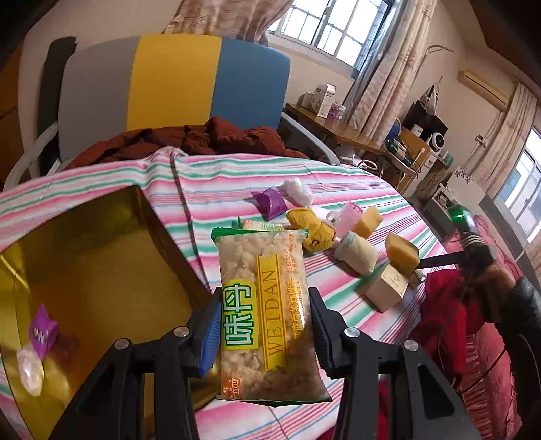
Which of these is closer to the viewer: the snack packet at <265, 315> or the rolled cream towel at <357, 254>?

The snack packet is closer.

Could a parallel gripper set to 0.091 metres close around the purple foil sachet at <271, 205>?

Yes

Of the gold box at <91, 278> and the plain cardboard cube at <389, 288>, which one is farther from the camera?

The plain cardboard cube is deeper.

